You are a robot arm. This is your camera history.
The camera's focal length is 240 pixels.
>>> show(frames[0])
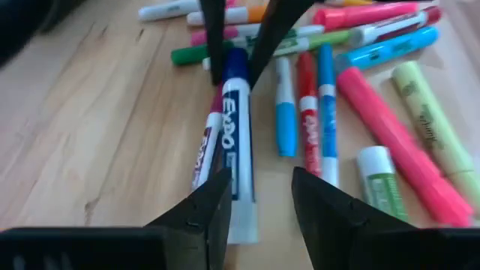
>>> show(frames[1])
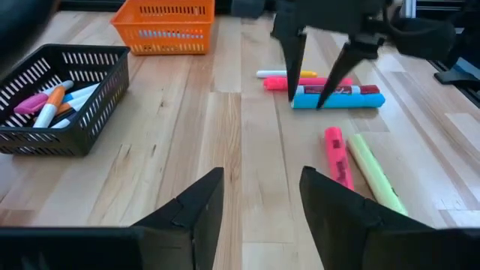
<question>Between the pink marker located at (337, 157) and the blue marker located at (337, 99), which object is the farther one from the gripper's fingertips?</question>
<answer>blue marker</answer>
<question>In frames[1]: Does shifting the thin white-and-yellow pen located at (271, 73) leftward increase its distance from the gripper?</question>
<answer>No.</answer>
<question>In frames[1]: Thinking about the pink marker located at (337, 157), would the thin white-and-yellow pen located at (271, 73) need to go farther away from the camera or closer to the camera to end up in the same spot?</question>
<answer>closer</answer>
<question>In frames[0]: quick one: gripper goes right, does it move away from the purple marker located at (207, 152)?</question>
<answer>Yes.</answer>
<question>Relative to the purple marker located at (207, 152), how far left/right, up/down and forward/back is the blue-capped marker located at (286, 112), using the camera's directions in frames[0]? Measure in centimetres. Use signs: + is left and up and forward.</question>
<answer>-4.7, 2.4, 1.8</answer>
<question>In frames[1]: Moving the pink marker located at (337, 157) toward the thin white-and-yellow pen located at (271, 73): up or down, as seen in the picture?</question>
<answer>up</answer>
